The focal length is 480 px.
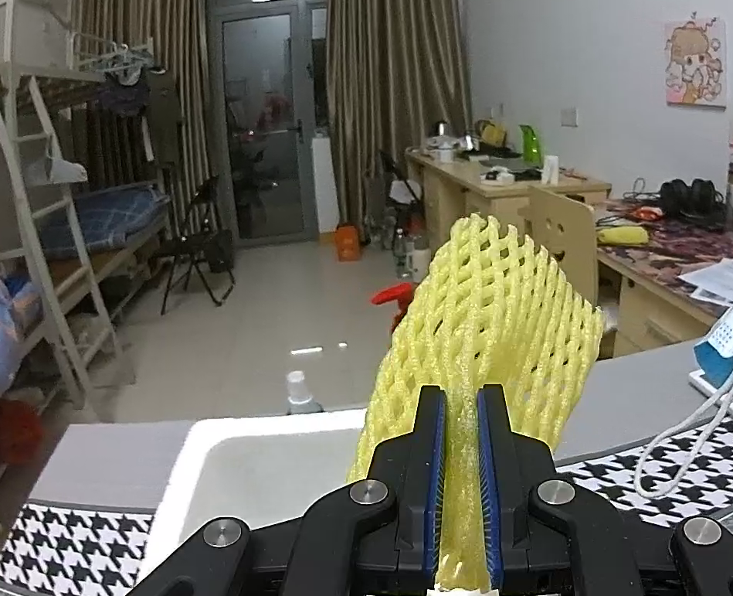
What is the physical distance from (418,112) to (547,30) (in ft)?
5.247

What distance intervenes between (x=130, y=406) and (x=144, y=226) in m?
1.618

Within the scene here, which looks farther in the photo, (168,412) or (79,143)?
(79,143)

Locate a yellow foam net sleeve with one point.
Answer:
(494,311)

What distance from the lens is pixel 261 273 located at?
3.416m

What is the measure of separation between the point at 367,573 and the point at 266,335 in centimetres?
248.3

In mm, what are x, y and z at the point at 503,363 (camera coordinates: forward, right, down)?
(132, 39, 19)

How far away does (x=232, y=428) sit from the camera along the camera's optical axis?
276 mm

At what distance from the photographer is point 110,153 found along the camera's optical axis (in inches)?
136.10

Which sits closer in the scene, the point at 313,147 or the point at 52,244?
the point at 52,244

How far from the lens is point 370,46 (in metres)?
3.378

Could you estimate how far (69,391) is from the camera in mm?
1861

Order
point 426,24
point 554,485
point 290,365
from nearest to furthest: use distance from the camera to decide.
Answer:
point 554,485 < point 290,365 < point 426,24

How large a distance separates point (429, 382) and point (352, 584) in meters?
0.073

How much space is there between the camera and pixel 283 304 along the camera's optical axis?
2850 mm

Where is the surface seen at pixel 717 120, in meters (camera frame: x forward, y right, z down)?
(1.108, 1.072, -0.560)

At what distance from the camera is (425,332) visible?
14.0 cm

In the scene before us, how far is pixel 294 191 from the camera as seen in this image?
395.4 centimetres
